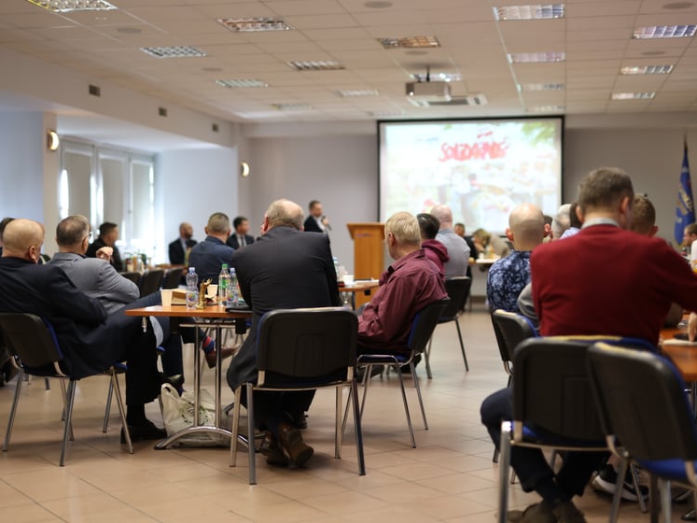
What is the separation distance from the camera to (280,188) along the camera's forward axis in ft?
60.4

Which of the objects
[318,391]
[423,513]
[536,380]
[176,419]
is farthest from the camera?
[318,391]

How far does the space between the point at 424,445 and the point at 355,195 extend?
13.2 meters

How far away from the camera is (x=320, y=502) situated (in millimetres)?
3955

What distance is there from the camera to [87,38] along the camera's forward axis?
944cm

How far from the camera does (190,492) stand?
4.12 meters

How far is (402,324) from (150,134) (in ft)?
33.9

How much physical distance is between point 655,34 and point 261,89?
19.1 feet

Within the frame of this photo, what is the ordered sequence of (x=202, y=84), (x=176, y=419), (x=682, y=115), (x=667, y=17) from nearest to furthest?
(x=176, y=419), (x=667, y=17), (x=202, y=84), (x=682, y=115)

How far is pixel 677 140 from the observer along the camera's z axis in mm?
16892

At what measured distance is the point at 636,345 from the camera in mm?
2774

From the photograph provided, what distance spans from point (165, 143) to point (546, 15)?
903cm

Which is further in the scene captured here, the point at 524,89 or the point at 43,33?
the point at 524,89

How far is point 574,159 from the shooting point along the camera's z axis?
1706cm

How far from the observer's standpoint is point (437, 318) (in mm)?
5228

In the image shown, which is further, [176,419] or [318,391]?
[318,391]

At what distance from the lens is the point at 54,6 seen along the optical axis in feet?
26.7

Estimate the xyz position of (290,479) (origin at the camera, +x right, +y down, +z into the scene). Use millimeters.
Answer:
(-285, 1074, 4355)

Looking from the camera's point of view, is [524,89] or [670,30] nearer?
[670,30]

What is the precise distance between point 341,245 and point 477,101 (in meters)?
5.03

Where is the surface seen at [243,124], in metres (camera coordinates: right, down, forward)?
(-2.05, -2.68, 17.32)

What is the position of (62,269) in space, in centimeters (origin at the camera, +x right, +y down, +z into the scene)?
(-157, 4, 484)

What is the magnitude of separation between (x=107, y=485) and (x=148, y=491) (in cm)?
25
